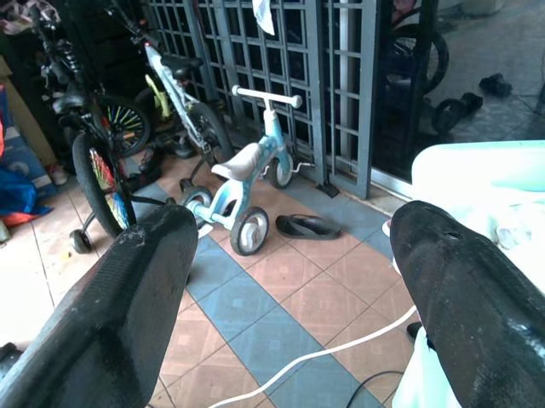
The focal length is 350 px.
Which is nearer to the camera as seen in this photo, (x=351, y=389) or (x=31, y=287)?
(x=351, y=389)

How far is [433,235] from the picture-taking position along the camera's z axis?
8.0cm

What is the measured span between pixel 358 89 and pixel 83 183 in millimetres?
896

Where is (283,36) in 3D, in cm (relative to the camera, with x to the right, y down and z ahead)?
(2.7, -56.0, 116.0)

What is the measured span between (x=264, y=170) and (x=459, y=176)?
1.009m

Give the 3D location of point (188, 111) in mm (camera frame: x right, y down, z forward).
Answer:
(-376, -381, 1459)

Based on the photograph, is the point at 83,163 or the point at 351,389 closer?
the point at 351,389

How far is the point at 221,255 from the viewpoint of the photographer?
1.170 meters

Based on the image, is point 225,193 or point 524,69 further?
point 225,193

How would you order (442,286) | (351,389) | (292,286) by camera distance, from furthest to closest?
(292,286)
(351,389)
(442,286)

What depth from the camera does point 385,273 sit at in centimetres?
100.6

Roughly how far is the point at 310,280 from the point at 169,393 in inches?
18.88

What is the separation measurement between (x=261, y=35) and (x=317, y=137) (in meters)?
0.431

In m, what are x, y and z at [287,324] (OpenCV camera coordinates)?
(0.031, 0.343, 0.932)

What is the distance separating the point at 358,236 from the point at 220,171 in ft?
1.665

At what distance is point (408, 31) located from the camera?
97.8 cm

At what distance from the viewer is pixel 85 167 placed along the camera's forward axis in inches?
40.74

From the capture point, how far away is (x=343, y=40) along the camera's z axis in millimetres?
1025

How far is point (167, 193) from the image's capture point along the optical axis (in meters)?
1.495

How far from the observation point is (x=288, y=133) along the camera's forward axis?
1.396 m

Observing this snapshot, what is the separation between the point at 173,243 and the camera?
0.268 feet

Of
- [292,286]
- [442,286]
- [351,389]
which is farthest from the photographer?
[292,286]

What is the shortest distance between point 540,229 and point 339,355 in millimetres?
677
